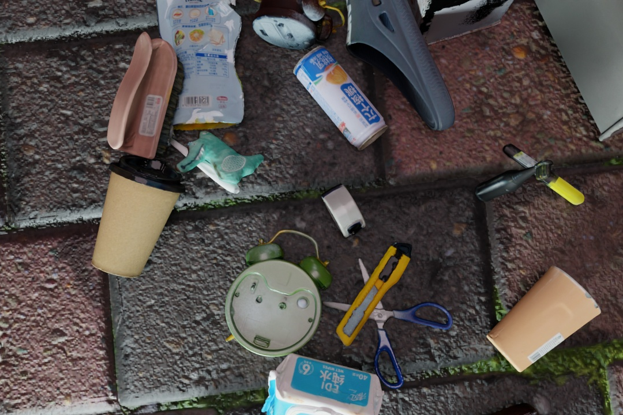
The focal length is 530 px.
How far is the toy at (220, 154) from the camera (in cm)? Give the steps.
Opposite edges: (188, 143), (254, 171)
Physical size parallel to the image plane ≈ 9.3 cm
Apparent size = √((254 - 188)² + (171 - 143)²) = 72 px
Depth = focal length · physical size / apparent size = 530 · 9.3 / 72 = 68.5 cm
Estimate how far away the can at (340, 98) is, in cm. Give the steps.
Opposite edges: (305, 55), (374, 141)
Physical size parallel to the image plane ≈ 14.3 cm
Apparent size = √((374 - 305)² + (141 - 55)²) = 110 px
Depth = focal length · physical size / apparent size = 530 · 14.3 / 110 = 68.9 cm
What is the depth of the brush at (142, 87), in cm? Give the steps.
Opposite edges: (158, 38), (128, 154)
Physical size parallel to the image plane ≈ 14.6 cm
Apparent size = √((158 - 128)² + (154 - 38)²) = 120 px
Depth = focal length · physical size / apparent size = 530 · 14.6 / 120 = 64.5 cm
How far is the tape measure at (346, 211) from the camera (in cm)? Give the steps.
Opposite edges: (330, 188), (356, 233)
Physical size parallel to the image plane ≈ 6.5 cm
Apparent size = √((356 - 330)² + (233 - 188)²) = 52 px
Depth = focal length · physical size / apparent size = 530 · 6.5 / 52 = 66.2 cm
